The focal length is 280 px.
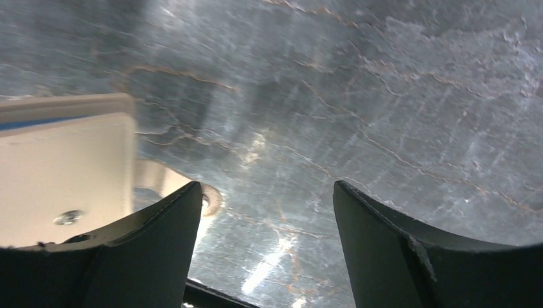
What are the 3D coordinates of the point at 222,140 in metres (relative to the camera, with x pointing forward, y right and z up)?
(0.175, -0.030, 0.009)

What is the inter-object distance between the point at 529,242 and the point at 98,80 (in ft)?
1.06

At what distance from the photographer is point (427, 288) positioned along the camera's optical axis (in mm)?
62

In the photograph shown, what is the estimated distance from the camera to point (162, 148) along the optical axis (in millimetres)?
179

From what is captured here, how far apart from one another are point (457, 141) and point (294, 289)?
0.18 metres

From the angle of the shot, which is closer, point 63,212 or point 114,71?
point 63,212

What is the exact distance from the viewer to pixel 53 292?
0.05 meters

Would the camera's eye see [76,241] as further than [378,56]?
No

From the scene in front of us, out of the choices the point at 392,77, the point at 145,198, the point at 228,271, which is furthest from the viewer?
the point at 228,271

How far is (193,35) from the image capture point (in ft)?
0.47

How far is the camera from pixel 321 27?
14.1cm

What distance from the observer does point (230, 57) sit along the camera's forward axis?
149mm

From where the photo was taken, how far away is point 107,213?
12.9cm

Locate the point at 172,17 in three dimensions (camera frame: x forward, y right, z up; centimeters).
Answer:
(14.0, -5.0, 7.0)

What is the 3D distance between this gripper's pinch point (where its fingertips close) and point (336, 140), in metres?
0.06

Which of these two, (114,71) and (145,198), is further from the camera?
(145,198)

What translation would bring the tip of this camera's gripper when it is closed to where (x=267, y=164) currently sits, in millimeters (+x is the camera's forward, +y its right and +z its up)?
(33, -1, 11)

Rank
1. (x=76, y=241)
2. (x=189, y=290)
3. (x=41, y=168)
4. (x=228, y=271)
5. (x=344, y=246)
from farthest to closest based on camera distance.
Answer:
(x=189, y=290), (x=228, y=271), (x=344, y=246), (x=41, y=168), (x=76, y=241)

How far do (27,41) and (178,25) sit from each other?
0.08 metres

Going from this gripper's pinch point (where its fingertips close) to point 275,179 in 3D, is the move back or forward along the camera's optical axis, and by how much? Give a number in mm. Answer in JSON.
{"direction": "forward", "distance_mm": 40}

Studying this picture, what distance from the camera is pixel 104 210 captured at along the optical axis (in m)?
0.13

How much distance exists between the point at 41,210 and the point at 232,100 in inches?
4.00

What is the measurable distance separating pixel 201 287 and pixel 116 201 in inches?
6.53

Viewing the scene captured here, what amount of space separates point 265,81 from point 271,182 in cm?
6.9

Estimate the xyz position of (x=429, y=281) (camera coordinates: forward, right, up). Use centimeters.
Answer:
(6.0, 3.5, -2.8)

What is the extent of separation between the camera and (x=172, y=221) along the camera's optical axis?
0.339 feet

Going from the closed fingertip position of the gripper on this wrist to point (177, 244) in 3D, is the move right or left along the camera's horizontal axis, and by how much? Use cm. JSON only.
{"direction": "left", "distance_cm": 3.5}
